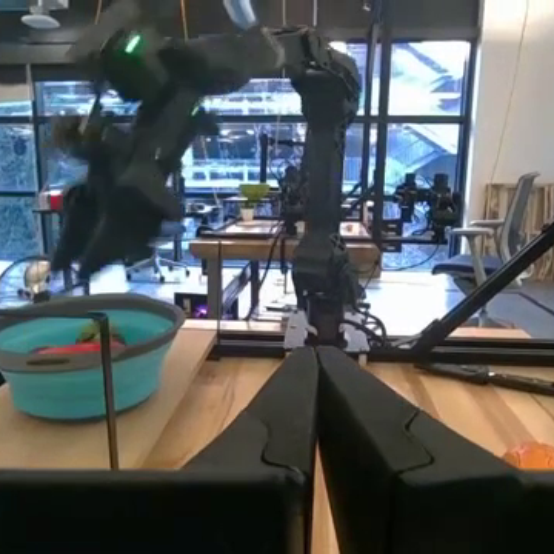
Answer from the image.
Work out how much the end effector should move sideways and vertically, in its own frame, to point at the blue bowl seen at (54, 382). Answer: Left: 0.196 m, down: 0.165 m
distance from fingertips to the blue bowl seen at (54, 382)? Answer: Approx. 0.367 m
